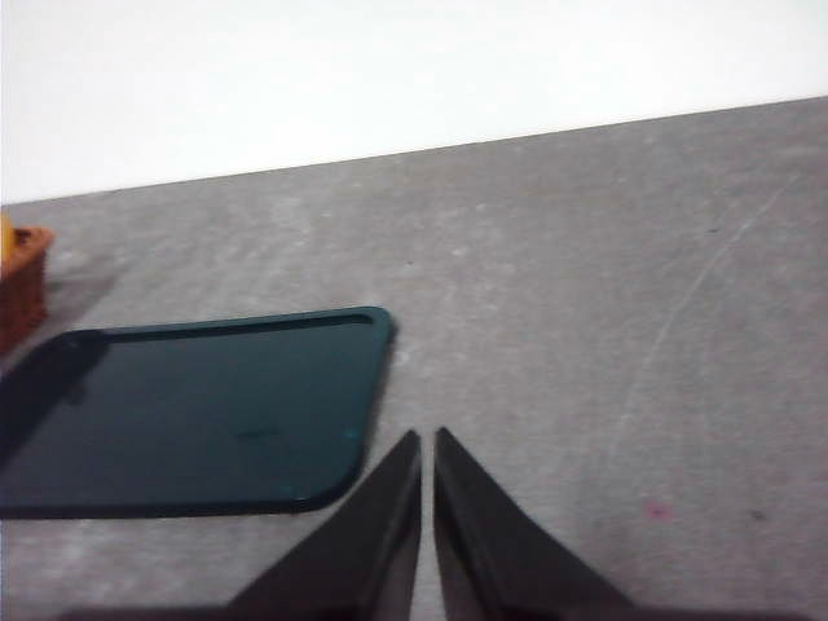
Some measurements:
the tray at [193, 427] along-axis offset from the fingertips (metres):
0.179
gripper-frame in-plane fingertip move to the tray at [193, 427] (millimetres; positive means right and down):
(-130, 109)
